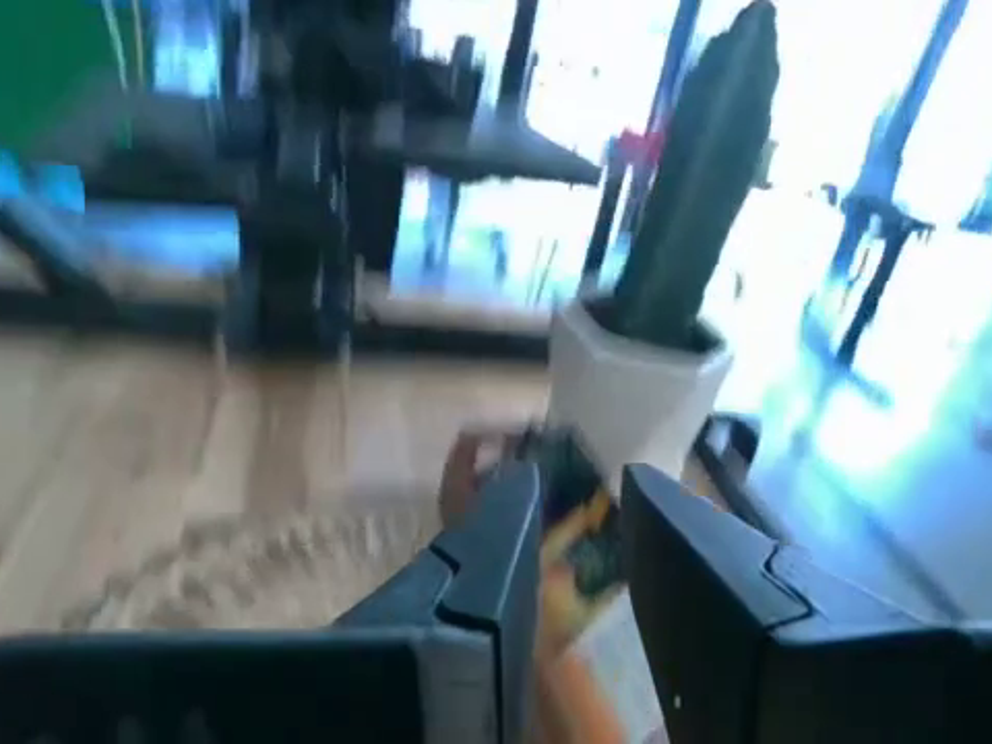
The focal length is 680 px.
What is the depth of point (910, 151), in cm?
361.8
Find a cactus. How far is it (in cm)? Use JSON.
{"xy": [718, 127], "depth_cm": 43.2}
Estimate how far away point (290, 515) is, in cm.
42.9
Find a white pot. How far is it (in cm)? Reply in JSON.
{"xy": [635, 389], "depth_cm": 47.5}
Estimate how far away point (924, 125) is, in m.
3.55
